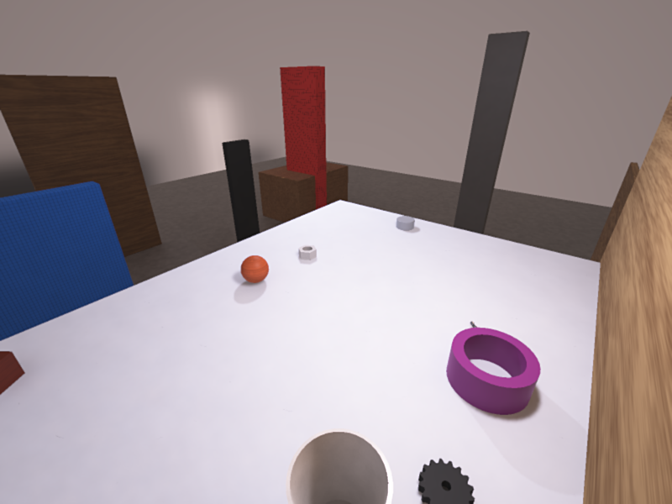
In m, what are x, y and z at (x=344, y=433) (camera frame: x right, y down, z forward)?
(0.008, 0.160, 0.284)

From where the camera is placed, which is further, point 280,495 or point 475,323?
point 475,323

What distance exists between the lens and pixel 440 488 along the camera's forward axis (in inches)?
12.42

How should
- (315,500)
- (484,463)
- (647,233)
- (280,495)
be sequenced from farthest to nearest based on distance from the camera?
(647,233), (484,463), (280,495), (315,500)

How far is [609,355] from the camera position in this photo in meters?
0.40

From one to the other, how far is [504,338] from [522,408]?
8.9cm

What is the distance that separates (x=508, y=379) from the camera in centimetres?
38.7

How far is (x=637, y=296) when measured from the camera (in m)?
0.37

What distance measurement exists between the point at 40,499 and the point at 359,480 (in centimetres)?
31.5

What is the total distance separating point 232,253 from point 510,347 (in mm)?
612

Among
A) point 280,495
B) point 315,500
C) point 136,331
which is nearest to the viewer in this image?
point 315,500

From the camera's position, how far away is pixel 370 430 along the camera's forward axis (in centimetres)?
38.0

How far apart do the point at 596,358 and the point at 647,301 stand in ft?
0.56

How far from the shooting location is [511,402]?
1.273 ft

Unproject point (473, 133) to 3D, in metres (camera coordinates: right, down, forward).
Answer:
(1.032, -0.893, 2.416)

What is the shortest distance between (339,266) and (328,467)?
0.46 meters

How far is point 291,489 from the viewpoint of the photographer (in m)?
0.25

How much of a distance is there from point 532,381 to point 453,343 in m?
0.10

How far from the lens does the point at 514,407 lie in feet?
1.29

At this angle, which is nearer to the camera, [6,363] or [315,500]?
[315,500]

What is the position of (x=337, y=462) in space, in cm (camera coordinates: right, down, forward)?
(0.1, 19.4, 29.6)

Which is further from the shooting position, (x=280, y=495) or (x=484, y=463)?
(x=484, y=463)

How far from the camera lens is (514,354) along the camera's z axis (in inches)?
17.32
